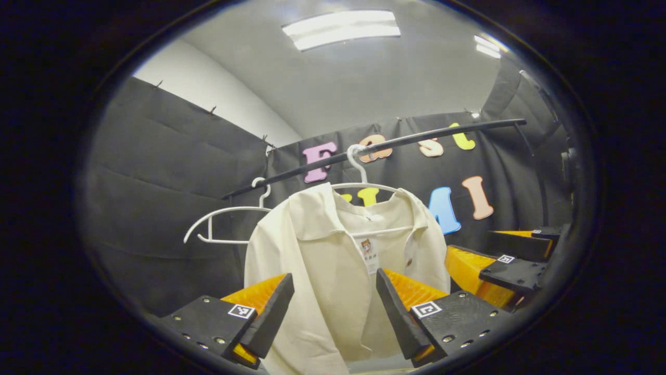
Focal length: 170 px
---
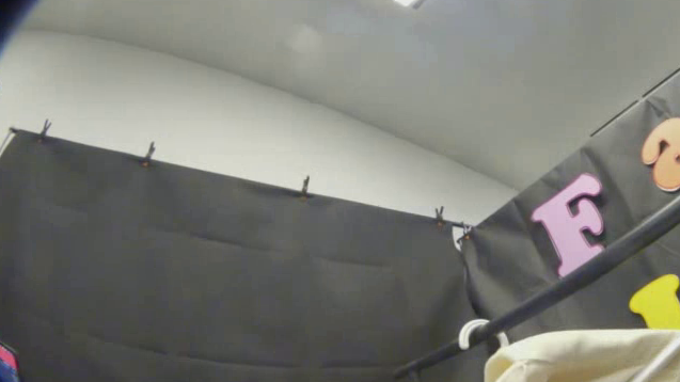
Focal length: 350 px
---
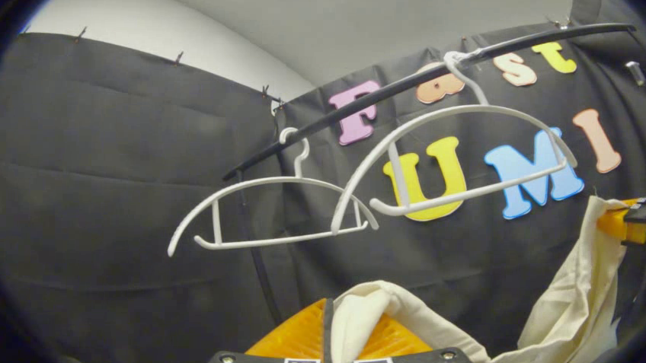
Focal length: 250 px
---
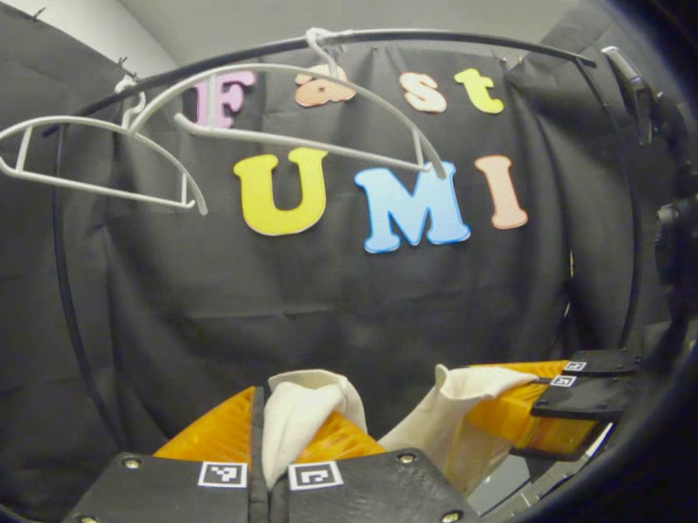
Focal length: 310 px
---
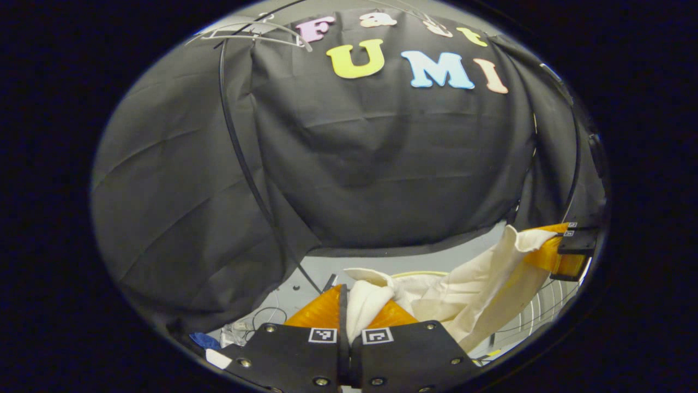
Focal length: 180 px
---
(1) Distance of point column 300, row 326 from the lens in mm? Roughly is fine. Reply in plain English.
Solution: That's 70 mm.
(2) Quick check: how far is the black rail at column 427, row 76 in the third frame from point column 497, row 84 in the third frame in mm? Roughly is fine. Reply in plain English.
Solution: Roughly 836 mm in a straight line.
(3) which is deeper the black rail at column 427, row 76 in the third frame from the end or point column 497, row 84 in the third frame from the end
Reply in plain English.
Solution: The more distant is point column 497, row 84 in the third frame from the end.
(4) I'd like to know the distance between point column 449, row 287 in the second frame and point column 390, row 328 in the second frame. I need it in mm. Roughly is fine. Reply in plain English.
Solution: About 369 mm.
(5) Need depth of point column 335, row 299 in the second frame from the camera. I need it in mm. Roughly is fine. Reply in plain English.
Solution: 1003 mm, roughly.
